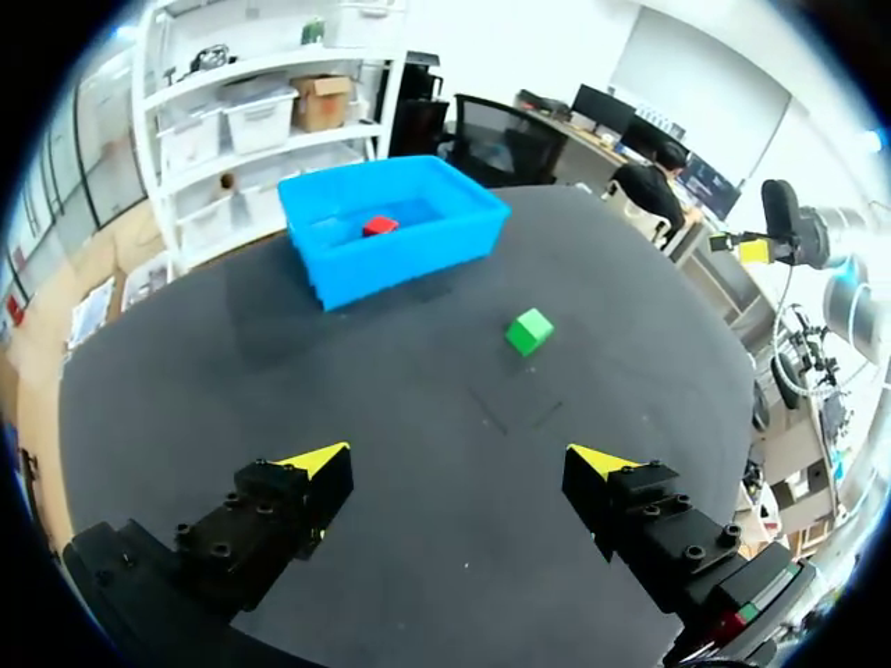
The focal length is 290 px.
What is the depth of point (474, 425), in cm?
23.2
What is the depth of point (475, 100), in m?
0.782
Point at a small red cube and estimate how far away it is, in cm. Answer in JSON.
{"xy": [379, 226], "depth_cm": 30.0}
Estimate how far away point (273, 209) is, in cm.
108.4
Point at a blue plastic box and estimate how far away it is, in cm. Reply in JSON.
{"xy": [376, 191], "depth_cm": 35.4}
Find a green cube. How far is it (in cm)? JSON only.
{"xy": [531, 330], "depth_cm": 26.9}
